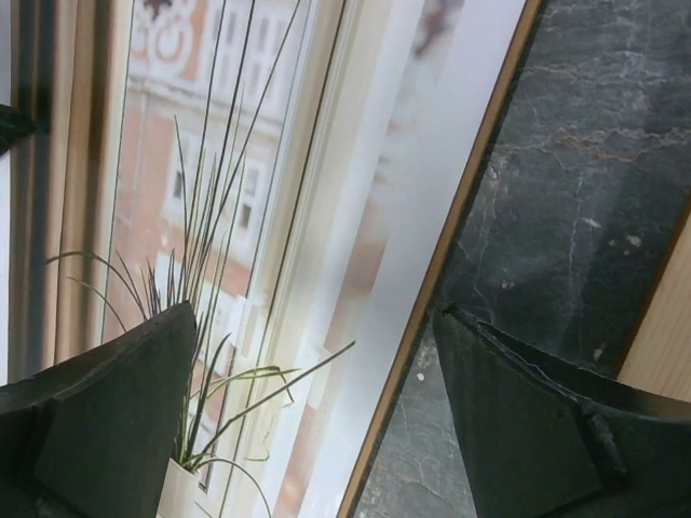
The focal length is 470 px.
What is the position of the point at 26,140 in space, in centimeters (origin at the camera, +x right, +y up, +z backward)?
(-19.8, 7.3, -27.7)

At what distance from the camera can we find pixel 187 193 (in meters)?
0.21

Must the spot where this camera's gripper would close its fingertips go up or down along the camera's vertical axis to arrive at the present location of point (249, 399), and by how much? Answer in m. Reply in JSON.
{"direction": "down", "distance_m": 0.047}

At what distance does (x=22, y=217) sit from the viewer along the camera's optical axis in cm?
29.7

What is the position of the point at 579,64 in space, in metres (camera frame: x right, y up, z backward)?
(0.061, 0.051, -0.124)

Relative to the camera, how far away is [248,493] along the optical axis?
221 mm

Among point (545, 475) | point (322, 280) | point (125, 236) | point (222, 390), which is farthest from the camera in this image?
point (125, 236)

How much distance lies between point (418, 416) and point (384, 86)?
0.11m

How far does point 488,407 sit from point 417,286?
59 mm

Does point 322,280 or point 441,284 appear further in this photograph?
point 322,280

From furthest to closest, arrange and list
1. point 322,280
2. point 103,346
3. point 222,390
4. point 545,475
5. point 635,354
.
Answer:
1. point 222,390
2. point 322,280
3. point 635,354
4. point 103,346
5. point 545,475

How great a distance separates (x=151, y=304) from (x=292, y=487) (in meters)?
0.11

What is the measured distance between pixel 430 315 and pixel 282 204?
0.07 m

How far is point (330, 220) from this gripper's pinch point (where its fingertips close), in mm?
39

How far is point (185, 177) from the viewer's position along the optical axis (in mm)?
209

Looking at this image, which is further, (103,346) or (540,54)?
(540,54)

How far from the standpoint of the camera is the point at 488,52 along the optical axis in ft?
0.44

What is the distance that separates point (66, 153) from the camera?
257 millimetres

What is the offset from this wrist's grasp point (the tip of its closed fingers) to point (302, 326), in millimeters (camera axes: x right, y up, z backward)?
(-7, -10, -38)

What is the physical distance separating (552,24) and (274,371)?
15.8 cm

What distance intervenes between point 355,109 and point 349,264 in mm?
54

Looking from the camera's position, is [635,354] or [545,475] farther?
[635,354]

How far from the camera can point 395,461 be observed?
0.17 metres

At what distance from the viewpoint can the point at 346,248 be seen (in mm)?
170

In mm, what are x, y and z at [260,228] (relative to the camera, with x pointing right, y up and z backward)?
(-35, 13, -190)

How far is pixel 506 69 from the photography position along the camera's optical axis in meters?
0.13

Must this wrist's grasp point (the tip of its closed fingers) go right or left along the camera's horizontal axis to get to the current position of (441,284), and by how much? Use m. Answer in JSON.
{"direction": "right", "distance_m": 0.041}
